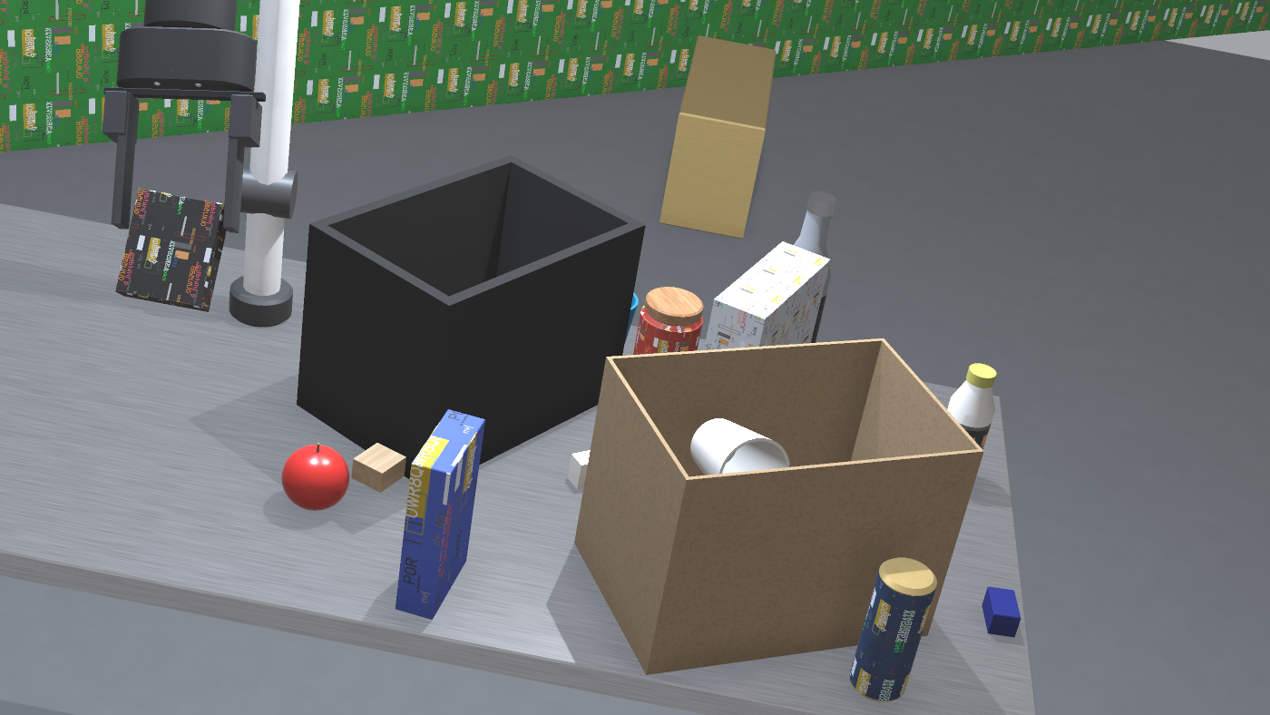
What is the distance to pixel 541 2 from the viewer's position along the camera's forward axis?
4775mm

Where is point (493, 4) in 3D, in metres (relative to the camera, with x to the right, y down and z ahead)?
(-0.365, -0.911, 4.703)

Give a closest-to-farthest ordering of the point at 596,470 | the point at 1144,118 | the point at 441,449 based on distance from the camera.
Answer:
1. the point at 441,449
2. the point at 596,470
3. the point at 1144,118

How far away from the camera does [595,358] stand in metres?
2.001

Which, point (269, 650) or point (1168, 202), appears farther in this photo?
point (1168, 202)

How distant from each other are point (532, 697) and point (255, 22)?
213.0cm

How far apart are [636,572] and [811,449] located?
0.282 metres

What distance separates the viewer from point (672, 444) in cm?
179.4

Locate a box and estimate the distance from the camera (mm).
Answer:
[172, 250], 1476 mm

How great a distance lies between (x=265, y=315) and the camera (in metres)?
2.068

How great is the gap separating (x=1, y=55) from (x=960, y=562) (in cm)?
294.5

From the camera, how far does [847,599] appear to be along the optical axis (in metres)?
1.712

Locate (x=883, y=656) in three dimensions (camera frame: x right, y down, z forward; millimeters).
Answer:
(226, 272, 1656)

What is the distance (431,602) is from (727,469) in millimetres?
313

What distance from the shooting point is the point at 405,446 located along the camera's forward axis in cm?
185.9

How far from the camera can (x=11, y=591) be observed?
9.592 feet

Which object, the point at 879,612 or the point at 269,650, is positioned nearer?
the point at 879,612

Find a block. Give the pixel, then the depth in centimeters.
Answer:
[1001,612], 179.1 centimeters

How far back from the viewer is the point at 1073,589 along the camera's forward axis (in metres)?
3.381
